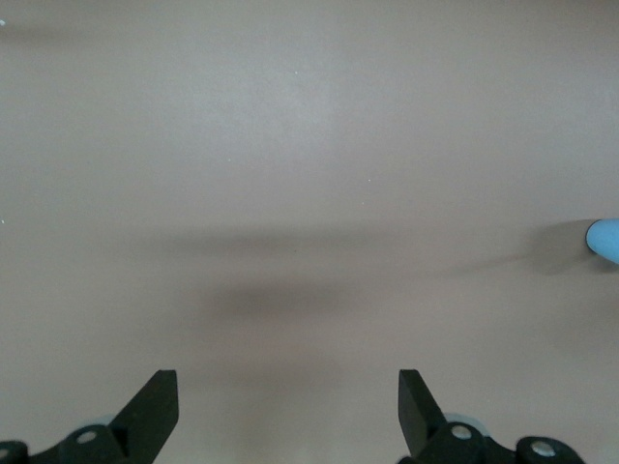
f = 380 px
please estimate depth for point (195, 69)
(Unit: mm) 476 millimeters
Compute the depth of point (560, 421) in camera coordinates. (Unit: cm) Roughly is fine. 67 centimeters
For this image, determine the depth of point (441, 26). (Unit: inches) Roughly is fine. 19 inches
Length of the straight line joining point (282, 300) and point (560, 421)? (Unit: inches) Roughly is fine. 22 inches
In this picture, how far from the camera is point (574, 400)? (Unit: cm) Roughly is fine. 66 centimeters
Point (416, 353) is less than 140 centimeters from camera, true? Yes
